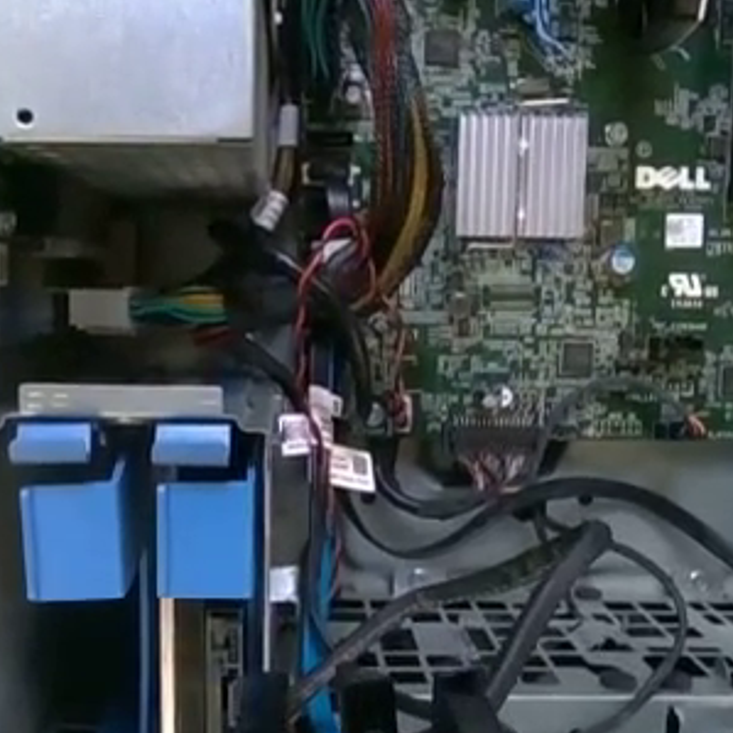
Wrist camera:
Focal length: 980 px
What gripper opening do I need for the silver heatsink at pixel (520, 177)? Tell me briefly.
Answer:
The true width of the silver heatsink at pixel (520, 177) is 44 mm.
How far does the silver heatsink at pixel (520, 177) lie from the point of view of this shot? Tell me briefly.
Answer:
In this image, the depth of the silver heatsink at pixel (520, 177) is roughly 331 mm.
